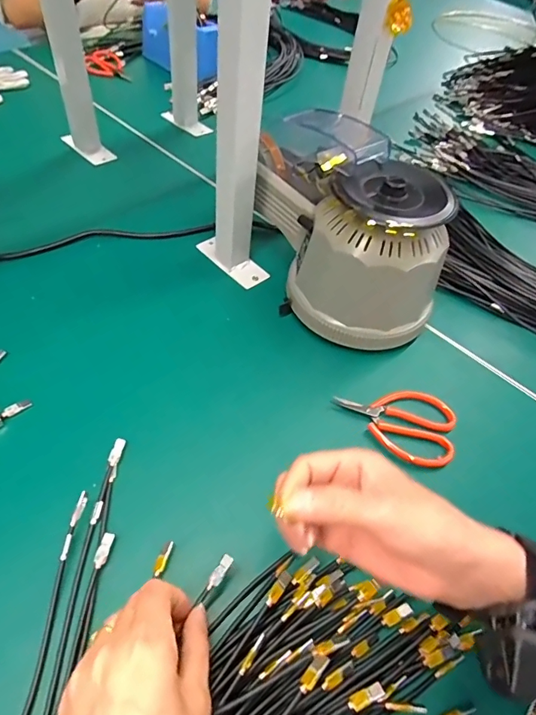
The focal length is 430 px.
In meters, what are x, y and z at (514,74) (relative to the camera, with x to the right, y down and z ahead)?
(0.522, -0.597, 0.914)

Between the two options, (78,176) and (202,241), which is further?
(78,176)

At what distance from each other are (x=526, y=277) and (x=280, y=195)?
0.324 meters

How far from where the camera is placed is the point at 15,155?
26.09 inches

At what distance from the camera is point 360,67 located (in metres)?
0.482

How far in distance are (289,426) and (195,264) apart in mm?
231

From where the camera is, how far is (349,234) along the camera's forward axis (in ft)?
1.301

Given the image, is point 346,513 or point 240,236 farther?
point 240,236

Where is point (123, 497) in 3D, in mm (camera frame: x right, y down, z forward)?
(-135, 131, 405)

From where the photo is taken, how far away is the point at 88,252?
1.715 ft

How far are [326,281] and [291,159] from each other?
6.29 inches

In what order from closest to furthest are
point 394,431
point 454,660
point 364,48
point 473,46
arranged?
1. point 454,660
2. point 394,431
3. point 364,48
4. point 473,46

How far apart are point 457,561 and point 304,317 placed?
0.930ft

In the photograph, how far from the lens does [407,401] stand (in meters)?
0.424

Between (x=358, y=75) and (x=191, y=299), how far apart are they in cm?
31.4

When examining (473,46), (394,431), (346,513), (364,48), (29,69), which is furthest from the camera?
(473,46)

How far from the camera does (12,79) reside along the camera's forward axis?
77.7 cm

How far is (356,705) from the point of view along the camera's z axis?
260 millimetres

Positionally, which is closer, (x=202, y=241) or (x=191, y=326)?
(x=191, y=326)

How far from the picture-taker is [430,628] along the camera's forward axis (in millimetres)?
296

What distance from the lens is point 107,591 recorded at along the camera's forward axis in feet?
1.191

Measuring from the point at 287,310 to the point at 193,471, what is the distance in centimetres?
19.8

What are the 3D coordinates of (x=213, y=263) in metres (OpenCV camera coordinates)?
(-0.066, -0.115, 0.529)
